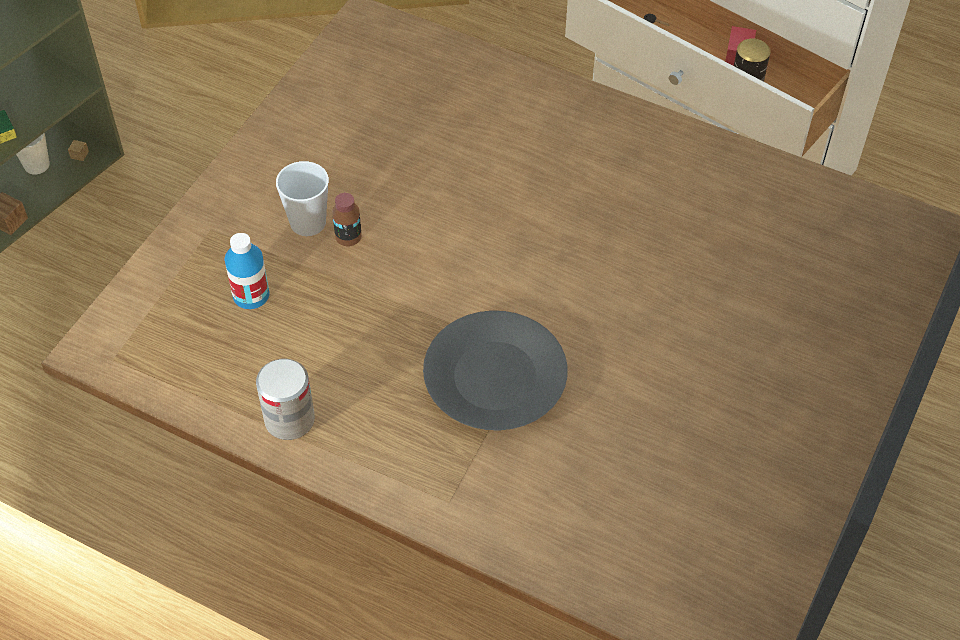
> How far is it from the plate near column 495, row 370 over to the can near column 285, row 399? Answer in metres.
roughly 0.34m
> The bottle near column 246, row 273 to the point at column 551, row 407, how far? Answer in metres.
roughly 0.50m
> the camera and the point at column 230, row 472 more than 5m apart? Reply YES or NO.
NO
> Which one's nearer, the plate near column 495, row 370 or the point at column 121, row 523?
the plate near column 495, row 370
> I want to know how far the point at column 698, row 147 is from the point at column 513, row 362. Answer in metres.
roughly 0.55m
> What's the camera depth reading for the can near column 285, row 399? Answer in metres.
roughly 2.04m
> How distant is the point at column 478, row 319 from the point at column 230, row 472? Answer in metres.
roughly 0.82m
